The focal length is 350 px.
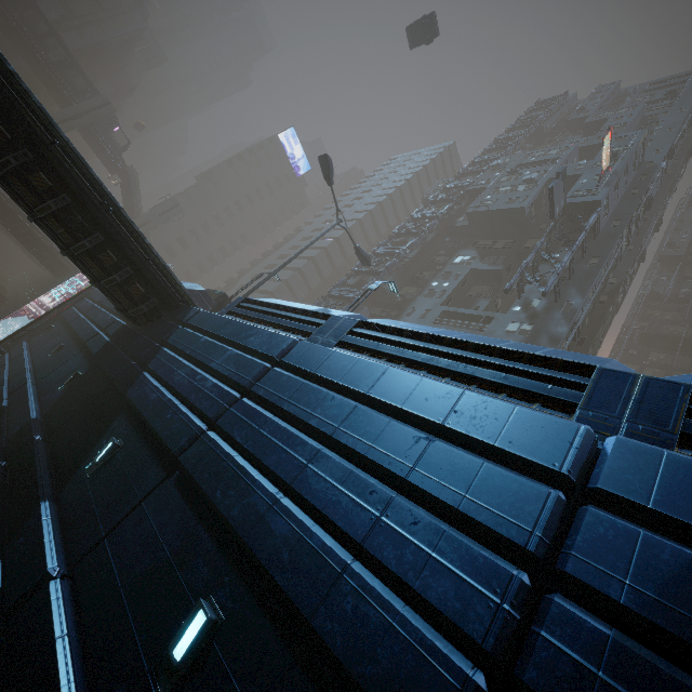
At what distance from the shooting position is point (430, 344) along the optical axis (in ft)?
23.0

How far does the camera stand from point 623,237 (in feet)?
94.9

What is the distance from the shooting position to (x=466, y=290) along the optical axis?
3416 centimetres

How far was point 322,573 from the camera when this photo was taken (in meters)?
4.03

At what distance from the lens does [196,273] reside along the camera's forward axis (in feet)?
236

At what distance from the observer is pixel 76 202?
11.2 meters

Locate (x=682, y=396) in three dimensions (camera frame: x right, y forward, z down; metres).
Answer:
(4.23, 4.35, 0.63)

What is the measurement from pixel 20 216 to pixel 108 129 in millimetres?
21565

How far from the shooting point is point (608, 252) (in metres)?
27.9

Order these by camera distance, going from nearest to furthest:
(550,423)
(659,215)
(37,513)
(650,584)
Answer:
(650,584) → (550,423) → (37,513) → (659,215)

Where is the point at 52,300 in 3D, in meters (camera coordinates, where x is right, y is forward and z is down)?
(-24.14, 28.45, -3.78)

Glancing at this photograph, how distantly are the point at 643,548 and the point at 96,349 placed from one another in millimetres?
16590

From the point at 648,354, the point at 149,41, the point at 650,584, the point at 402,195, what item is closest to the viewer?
the point at 650,584

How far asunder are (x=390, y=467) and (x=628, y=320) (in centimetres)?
6866

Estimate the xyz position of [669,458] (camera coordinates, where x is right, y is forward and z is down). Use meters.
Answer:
(3.31, 3.54, 1.16)

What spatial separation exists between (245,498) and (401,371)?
3.22 meters

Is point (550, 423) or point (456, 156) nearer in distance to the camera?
point (550, 423)

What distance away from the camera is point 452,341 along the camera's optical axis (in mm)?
6863

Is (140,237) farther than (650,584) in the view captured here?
Yes

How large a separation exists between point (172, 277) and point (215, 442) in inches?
342

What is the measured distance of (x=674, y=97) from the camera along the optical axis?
45.3 meters

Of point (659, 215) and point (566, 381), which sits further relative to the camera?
point (659, 215)

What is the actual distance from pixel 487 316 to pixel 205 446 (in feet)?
85.0
